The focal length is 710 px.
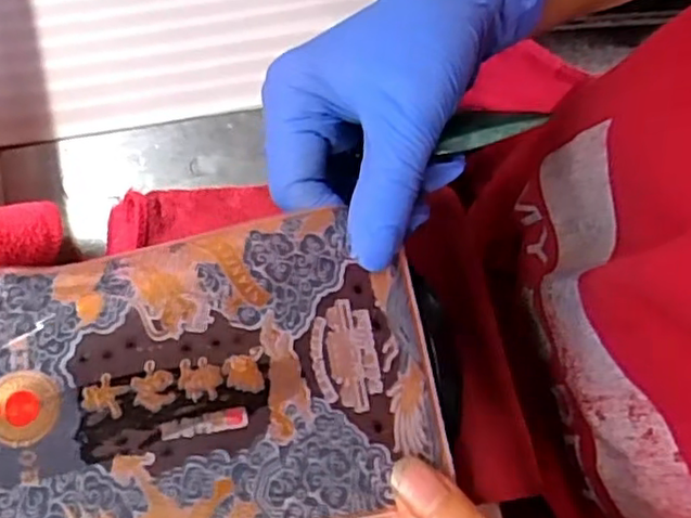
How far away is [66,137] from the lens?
356 mm

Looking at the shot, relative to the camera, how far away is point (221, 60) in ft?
1.224

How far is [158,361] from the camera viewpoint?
0.204 metres

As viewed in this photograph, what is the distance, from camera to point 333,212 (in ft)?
0.778

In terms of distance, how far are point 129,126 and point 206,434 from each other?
212mm

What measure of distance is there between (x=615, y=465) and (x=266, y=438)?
0.173 m

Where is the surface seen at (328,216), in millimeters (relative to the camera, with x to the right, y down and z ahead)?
(-7, -14, 236)

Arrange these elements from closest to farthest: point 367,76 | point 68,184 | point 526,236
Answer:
1. point 367,76
2. point 68,184
3. point 526,236

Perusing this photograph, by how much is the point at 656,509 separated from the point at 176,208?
232 mm

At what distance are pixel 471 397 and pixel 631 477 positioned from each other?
68 millimetres

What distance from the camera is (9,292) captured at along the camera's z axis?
20.5cm

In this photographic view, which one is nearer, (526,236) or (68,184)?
(68,184)

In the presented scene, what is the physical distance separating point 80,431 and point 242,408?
0.047 m

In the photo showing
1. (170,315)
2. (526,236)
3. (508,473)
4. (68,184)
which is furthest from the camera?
(526,236)

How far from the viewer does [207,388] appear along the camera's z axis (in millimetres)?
208

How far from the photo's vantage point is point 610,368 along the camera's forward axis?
11.49 inches

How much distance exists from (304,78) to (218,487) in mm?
134

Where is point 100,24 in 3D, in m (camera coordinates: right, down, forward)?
(-0.135, -0.129, 0.370)

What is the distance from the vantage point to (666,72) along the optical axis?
0.289m

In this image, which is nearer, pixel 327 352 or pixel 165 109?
pixel 327 352

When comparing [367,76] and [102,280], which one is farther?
[367,76]

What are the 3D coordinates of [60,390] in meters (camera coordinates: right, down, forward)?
(-0.080, 0.037, 0.191)

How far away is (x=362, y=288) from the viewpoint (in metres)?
0.233
